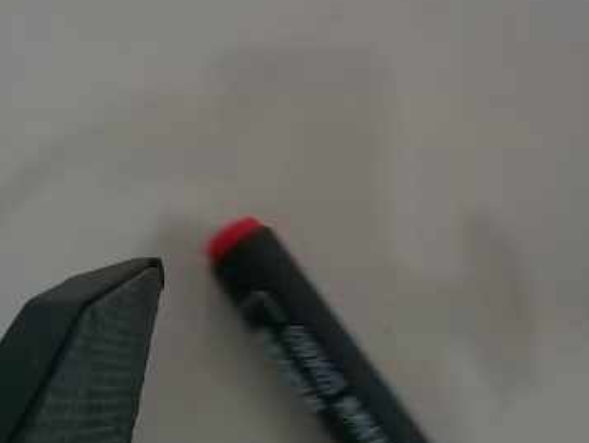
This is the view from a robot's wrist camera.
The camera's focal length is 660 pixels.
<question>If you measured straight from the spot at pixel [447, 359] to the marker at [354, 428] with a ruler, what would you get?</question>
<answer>2.7 cm</answer>
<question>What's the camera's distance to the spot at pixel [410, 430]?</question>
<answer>13.7 cm</answer>
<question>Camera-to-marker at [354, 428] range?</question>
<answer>13.7 cm</answer>
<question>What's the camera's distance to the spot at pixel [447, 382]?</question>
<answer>14.6 cm</answer>
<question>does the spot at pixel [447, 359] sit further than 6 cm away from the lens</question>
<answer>yes</answer>
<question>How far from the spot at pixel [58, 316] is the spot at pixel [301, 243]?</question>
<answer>8.9 cm</answer>
